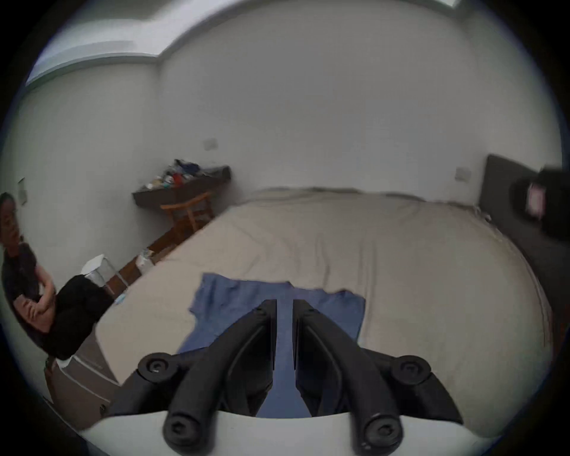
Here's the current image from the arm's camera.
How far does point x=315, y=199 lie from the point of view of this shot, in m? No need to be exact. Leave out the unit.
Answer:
1.09
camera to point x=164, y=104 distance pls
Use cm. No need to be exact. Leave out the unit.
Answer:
125
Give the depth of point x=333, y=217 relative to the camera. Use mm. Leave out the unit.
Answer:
840
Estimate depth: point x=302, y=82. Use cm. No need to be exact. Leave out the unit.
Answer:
89
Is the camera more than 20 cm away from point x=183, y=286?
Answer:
Yep.
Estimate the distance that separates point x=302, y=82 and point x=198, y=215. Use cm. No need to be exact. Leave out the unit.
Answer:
137
